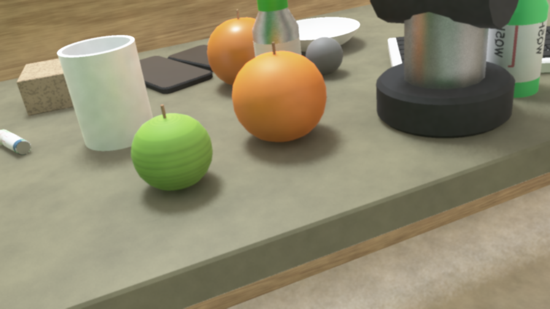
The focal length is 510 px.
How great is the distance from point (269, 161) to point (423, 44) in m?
0.156

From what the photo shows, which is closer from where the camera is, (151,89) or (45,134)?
(45,134)

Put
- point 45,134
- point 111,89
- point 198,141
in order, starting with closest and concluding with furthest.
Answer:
point 198,141, point 111,89, point 45,134

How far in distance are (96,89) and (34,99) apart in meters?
0.176

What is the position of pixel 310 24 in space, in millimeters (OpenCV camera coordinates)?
(51, -189, 746)

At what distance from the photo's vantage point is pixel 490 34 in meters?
0.471

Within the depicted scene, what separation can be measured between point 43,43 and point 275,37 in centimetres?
50.8

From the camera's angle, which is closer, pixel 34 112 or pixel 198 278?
pixel 198 278

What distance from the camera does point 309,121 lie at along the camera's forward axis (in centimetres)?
41.9

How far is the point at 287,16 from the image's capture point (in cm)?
50.2

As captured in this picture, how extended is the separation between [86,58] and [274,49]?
0.521ft

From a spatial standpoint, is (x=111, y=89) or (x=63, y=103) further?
(x=63, y=103)

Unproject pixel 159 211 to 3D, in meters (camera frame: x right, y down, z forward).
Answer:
(-0.083, 0.041, 0.367)

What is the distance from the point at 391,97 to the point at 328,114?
7.8cm

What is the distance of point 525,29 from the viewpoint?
1.470 ft

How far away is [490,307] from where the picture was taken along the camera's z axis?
1.112 m

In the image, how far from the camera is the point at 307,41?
0.648 metres

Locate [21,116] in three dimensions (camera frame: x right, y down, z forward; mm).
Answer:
(-289, -44, 586)

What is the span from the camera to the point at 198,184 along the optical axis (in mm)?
396

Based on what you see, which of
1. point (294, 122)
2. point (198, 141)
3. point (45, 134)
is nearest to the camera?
point (198, 141)

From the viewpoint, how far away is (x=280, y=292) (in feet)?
4.027

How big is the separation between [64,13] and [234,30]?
0.419 m

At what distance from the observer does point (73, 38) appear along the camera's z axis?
848 mm
